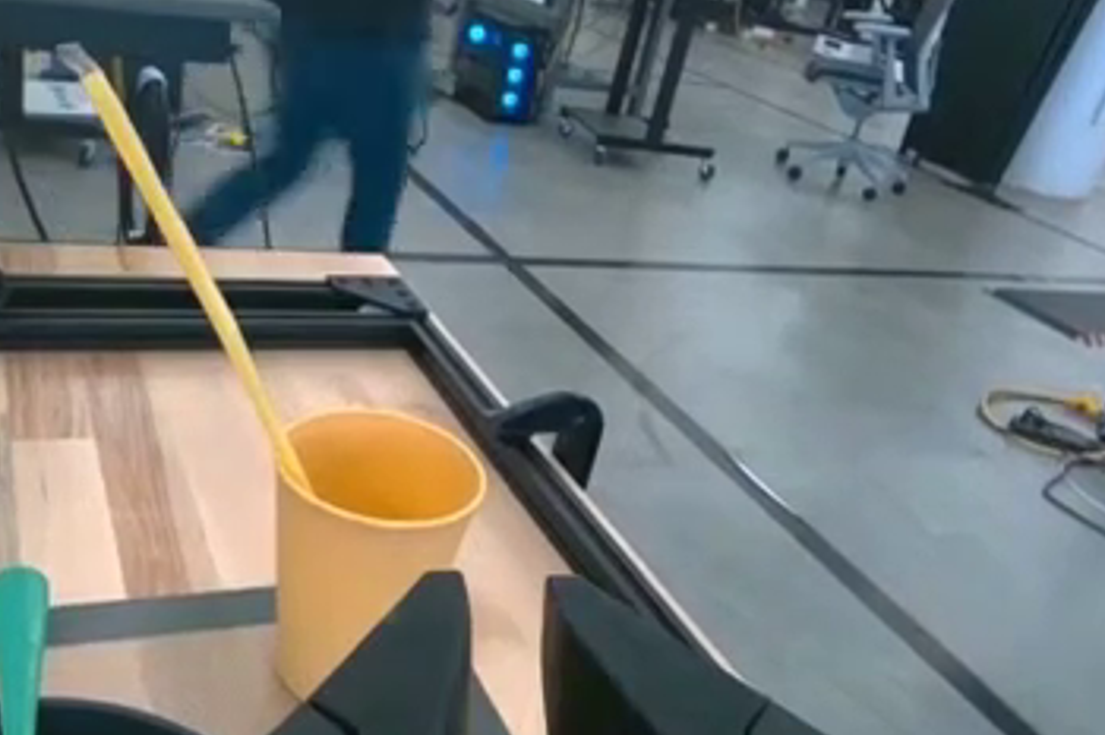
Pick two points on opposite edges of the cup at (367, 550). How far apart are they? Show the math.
Physical size ≈ 7.0 cm
Edges: (275, 553), (458, 549)
Size in the image = sqrt((458 - 275)^2 + (553 - 549)^2) = 183 px
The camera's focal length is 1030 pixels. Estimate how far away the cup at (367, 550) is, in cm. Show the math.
Depth = focal length * physical size / size in the image = 1030 * 7.0 / 183 = 39.4 cm
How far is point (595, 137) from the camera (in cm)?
481.4
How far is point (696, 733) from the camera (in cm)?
7.0
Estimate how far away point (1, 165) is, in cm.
323.1
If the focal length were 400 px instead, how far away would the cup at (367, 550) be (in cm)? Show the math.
Depth = focal length * physical size / size in the image = 400 * 7.0 / 183 = 15.3 cm
